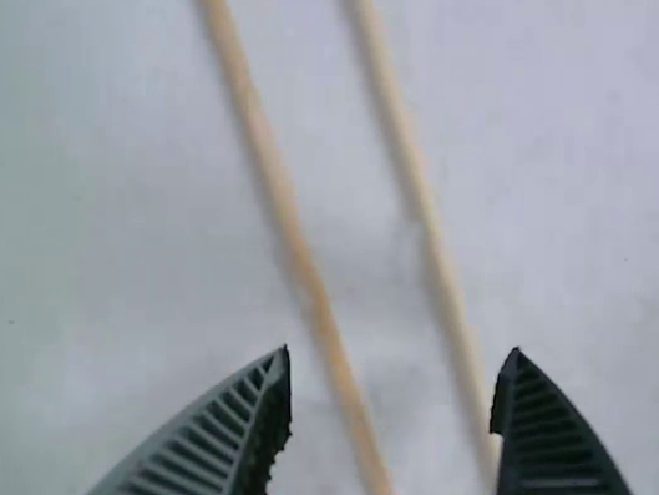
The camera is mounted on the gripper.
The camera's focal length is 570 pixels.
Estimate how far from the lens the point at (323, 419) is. Estimated at 17.2 centimetres.
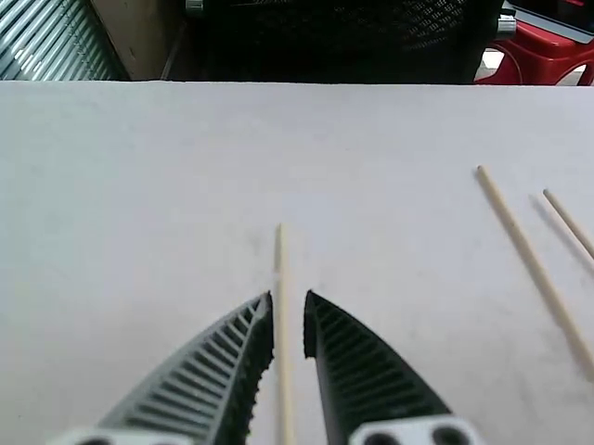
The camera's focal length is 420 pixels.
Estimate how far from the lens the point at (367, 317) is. Estimated at 24.2 centimetres.
